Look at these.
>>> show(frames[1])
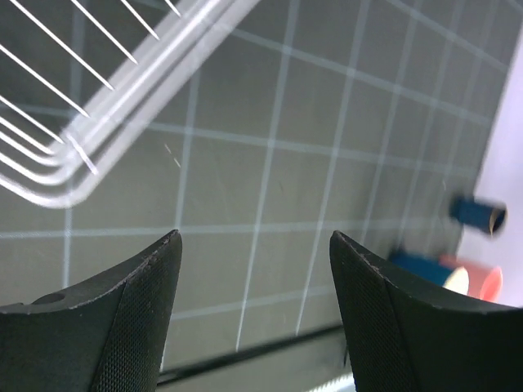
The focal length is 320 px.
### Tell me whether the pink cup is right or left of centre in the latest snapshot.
Right

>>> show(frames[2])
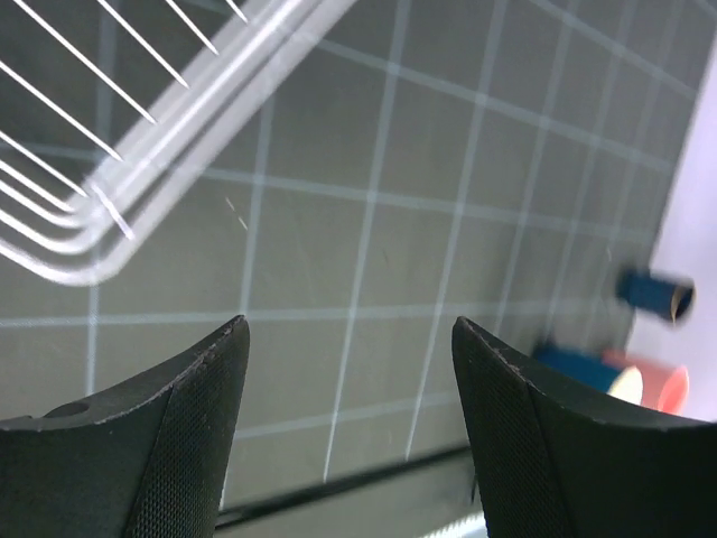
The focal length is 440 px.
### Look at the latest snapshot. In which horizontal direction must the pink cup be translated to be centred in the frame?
Left

